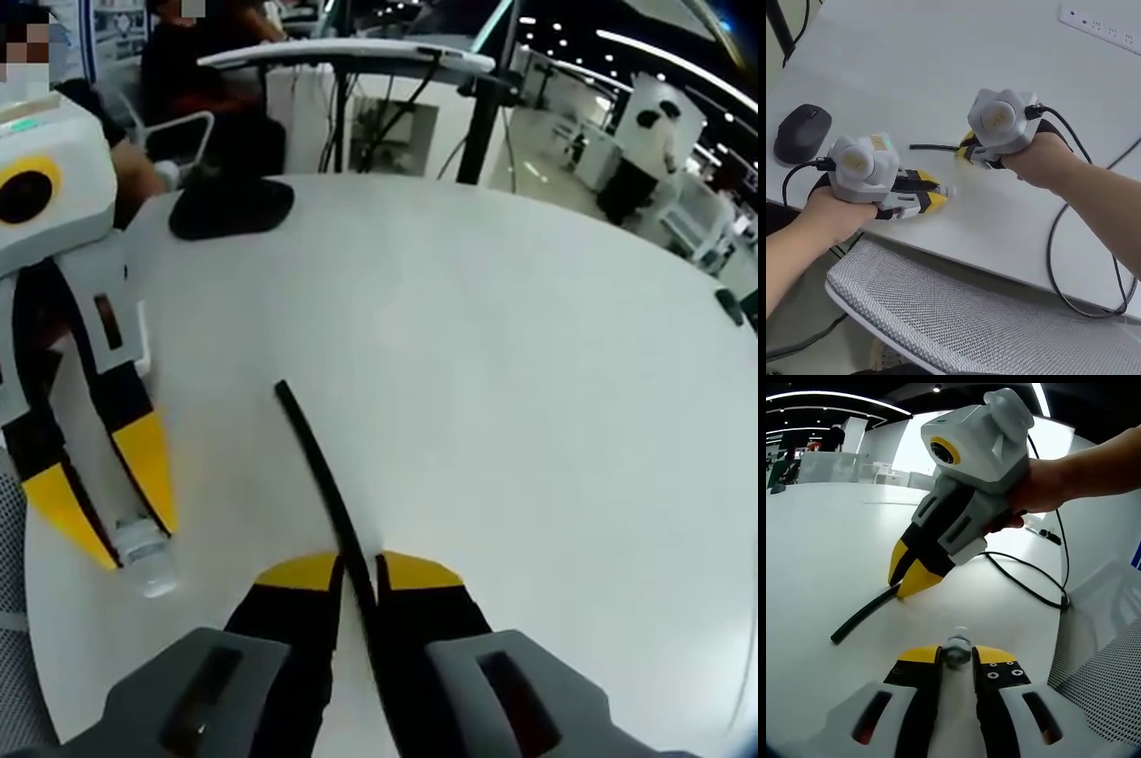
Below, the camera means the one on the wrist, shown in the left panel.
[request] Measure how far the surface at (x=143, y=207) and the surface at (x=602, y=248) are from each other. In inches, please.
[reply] 19.3 inches
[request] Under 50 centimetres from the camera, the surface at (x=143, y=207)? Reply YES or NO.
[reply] YES
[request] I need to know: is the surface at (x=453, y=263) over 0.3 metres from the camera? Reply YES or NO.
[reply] NO
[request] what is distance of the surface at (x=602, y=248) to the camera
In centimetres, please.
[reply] 30.5 centimetres
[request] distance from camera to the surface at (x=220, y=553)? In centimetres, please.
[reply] 11.0 centimetres
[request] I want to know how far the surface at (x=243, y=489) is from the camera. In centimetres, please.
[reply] 12.6 centimetres
